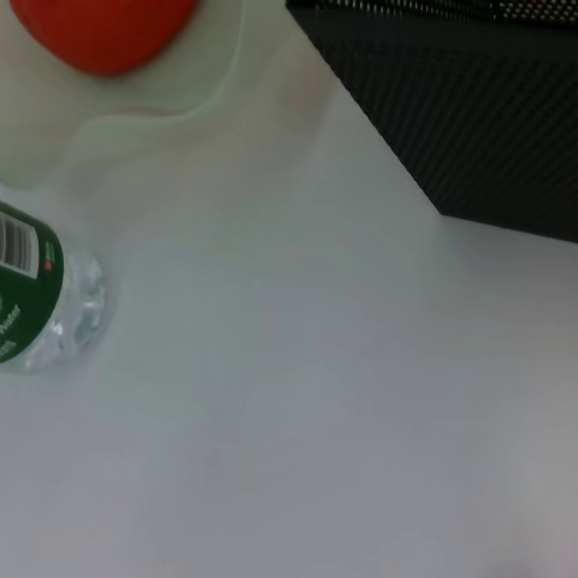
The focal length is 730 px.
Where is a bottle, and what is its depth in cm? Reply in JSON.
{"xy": [28, 285], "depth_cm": 25.3}
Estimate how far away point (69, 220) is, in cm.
31.4
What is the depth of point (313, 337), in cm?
25.2
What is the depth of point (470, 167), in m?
0.198
